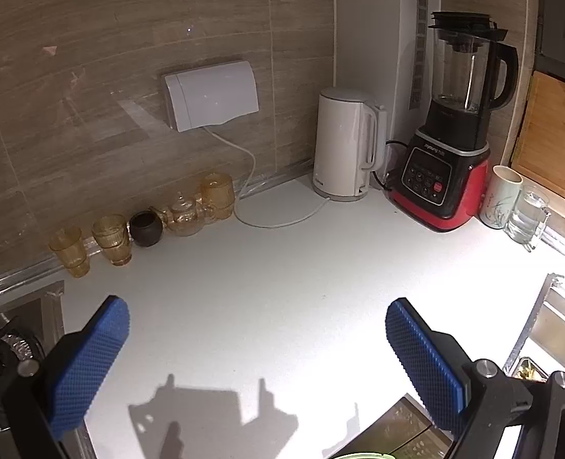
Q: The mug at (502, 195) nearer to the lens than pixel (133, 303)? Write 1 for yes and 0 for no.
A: 0
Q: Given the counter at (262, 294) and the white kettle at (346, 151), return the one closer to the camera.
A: the counter
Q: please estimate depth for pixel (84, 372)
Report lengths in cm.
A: 7.3 cm
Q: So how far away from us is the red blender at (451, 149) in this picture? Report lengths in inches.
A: 23.4 in
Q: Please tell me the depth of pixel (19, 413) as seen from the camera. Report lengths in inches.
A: 1.8 in
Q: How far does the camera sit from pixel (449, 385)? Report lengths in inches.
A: 2.7 in
